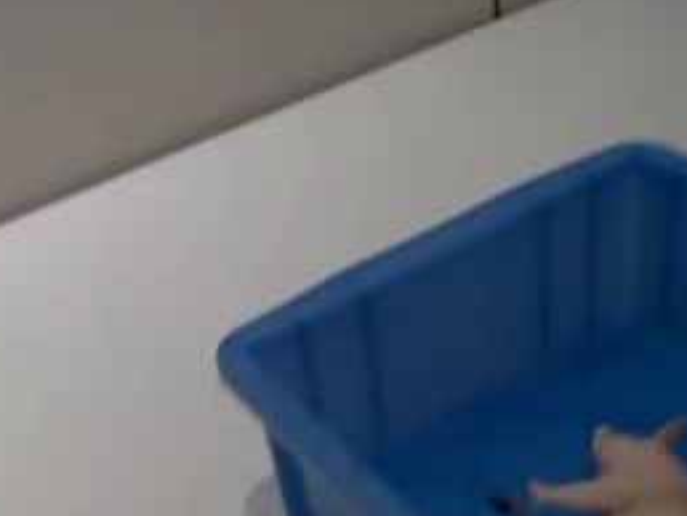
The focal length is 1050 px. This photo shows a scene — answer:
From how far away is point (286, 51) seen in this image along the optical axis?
0.590m

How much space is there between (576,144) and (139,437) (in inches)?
10.32

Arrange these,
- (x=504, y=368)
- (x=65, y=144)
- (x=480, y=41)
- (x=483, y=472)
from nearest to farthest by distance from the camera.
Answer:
(x=483, y=472), (x=504, y=368), (x=65, y=144), (x=480, y=41)

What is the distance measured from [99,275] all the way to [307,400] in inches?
7.21

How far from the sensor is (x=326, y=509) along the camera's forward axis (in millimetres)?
306

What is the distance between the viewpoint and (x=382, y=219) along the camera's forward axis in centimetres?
48.1

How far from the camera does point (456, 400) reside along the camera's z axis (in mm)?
354

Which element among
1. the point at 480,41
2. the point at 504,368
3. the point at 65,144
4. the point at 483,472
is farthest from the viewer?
the point at 480,41

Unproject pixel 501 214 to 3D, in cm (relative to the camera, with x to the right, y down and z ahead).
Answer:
(4.9, -1.3, 34.1)

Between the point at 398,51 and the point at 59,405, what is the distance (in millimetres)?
334

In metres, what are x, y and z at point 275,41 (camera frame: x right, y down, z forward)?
(-0.039, -0.119, 0.584)

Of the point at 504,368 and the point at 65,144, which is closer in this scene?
the point at 504,368

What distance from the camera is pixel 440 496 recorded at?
1.085 feet

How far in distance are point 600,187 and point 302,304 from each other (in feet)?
0.374

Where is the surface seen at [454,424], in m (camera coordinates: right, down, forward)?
(0.036, 0.056, 0.355)

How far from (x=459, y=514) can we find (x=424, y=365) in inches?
1.89

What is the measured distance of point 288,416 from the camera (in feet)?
0.887

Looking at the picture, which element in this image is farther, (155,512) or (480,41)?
(480,41)

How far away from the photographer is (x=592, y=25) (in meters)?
0.644

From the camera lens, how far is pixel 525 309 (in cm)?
36.0

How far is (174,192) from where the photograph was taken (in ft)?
1.710

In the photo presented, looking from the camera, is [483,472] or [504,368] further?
[504,368]

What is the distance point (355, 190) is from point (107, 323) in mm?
140
